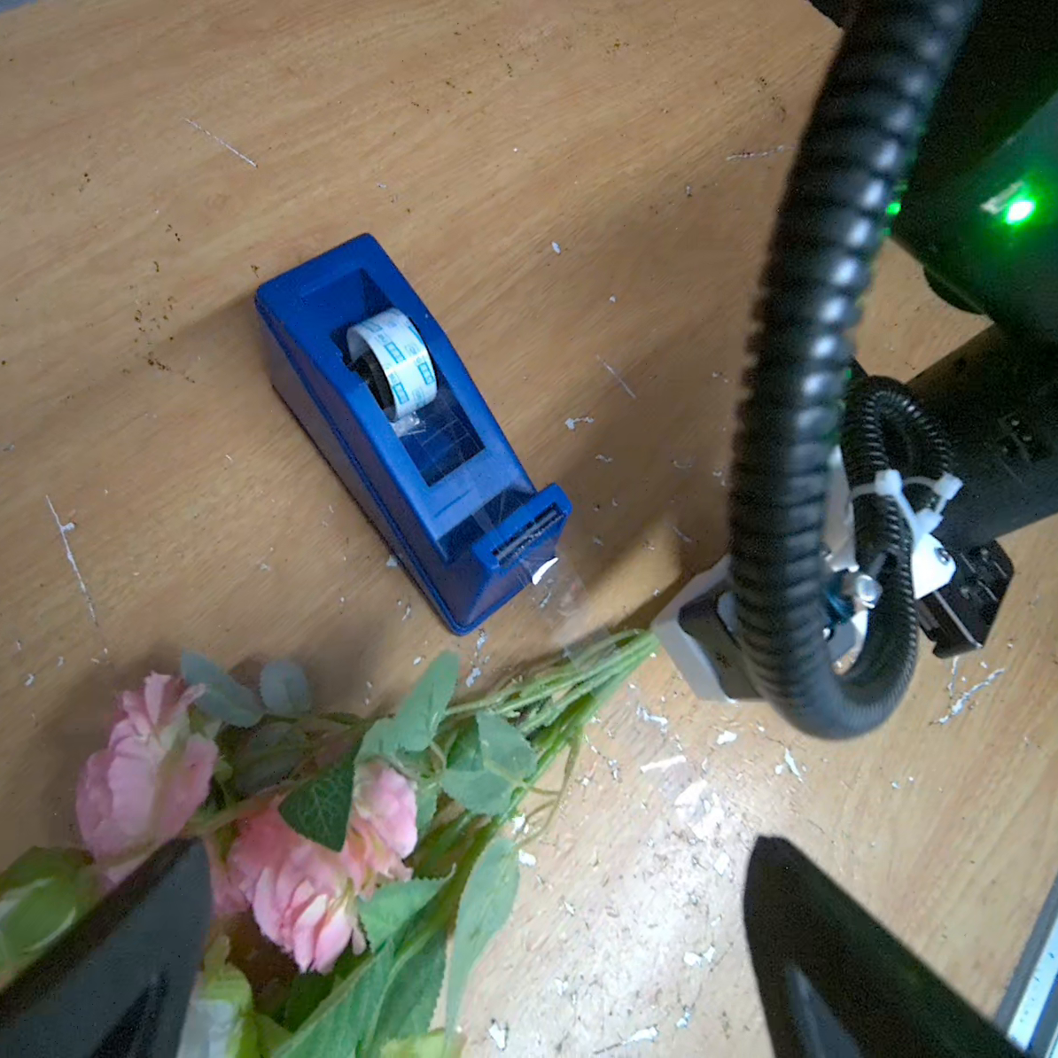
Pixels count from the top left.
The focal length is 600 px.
The real width of the roll is roughly 2.6 cm.
The range from the camera to the roll is 22.6 cm.
Looking through the camera, the dispenser is about 23.8 cm away.
